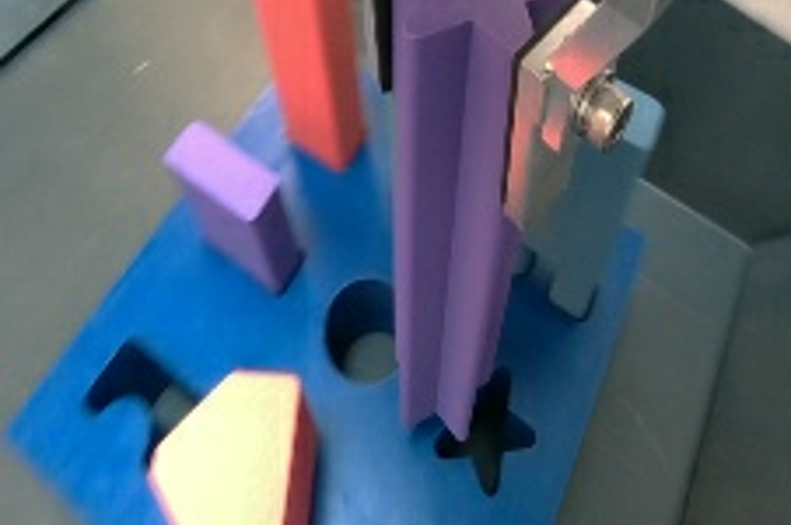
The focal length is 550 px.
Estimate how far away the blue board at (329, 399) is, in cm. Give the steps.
True size ≈ 23.1 cm
Opposite edges: (115, 288), (556, 517)
Apparent size = √((556 - 115)² + (517 - 288)²) = 497 px
Distance from the camera = focal length · true size / apparent size = 550 · 23.1 / 497 = 25.6 cm
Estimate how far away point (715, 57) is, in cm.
31.2
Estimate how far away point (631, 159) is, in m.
0.20
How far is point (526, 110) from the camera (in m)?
0.11
